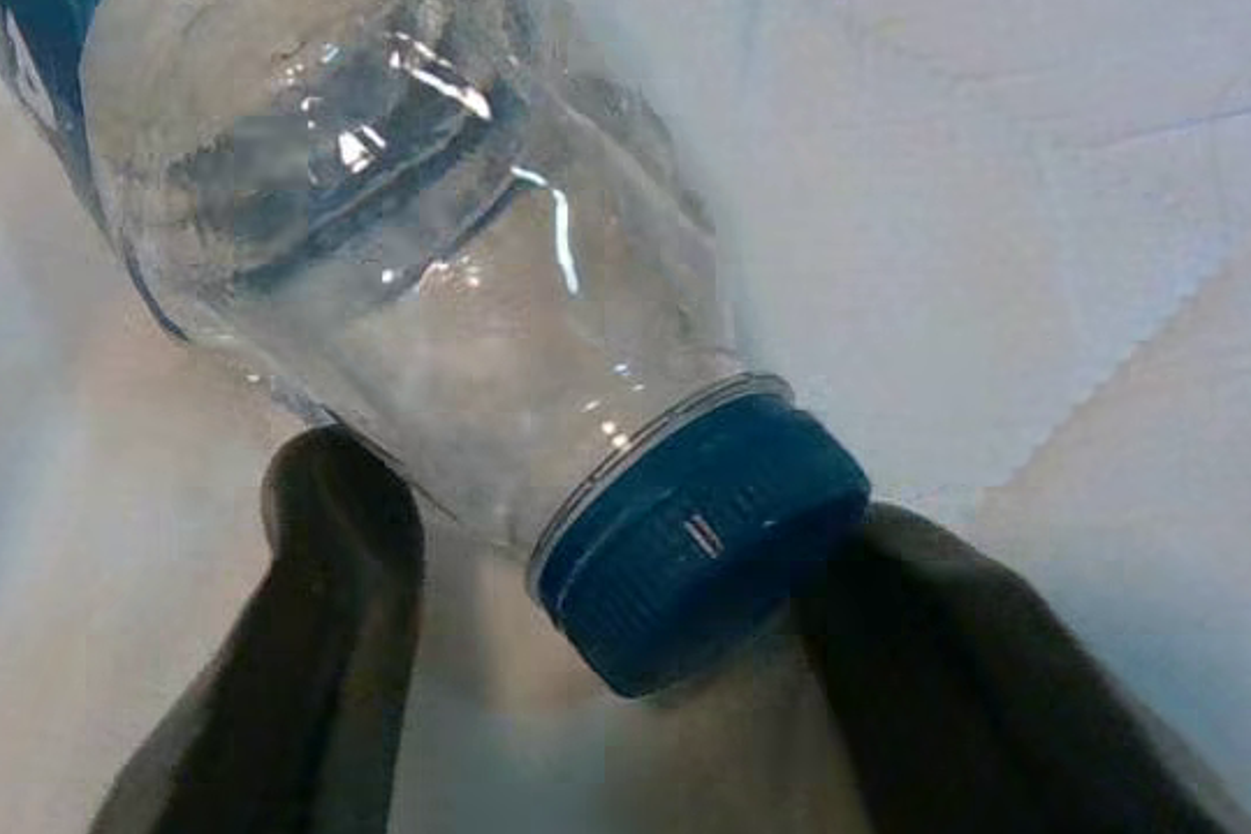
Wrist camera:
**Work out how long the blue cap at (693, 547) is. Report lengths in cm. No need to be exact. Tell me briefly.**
3 cm or so.

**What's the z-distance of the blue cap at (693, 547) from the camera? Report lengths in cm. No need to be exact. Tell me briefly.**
Roughly 8 cm.

